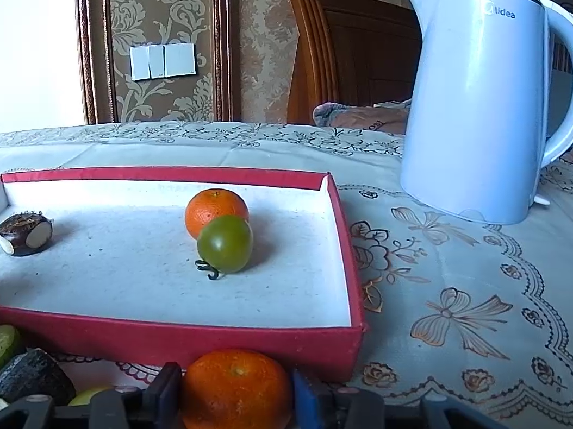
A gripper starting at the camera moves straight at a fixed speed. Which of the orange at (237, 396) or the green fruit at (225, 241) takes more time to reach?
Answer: the green fruit
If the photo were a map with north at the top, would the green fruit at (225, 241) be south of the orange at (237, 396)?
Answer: no
